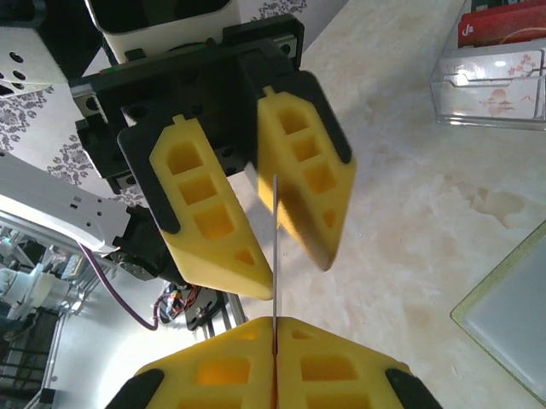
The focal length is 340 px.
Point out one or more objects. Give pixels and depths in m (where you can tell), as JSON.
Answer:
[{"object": "pale blossom-printed card", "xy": [503, 72], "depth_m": 0.286}, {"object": "clear plastic box", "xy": [452, 102]}, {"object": "red card", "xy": [503, 20], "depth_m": 0.289}]

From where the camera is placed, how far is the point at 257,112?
0.406ft

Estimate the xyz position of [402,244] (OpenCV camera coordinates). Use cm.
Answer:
(12.3, 3.5, 32.0)

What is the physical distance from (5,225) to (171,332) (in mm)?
399

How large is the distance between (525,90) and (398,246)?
0.169 metres

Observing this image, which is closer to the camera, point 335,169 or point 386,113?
point 335,169

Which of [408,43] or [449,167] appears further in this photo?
[408,43]

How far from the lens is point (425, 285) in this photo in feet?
0.941

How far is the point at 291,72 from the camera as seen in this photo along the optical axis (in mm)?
127

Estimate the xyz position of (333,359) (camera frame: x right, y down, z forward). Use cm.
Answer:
(1.3, 3.2, 7.1)

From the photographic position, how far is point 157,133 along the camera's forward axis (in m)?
0.111

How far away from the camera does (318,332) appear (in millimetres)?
80

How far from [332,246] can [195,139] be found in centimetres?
5.8

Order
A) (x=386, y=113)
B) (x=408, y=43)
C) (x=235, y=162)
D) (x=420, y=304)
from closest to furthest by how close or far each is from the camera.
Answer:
(x=235, y=162)
(x=420, y=304)
(x=386, y=113)
(x=408, y=43)

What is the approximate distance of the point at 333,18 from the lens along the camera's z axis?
69.7 centimetres

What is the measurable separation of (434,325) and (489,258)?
0.223 feet

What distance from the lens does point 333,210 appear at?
11.5cm

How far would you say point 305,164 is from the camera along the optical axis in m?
0.117
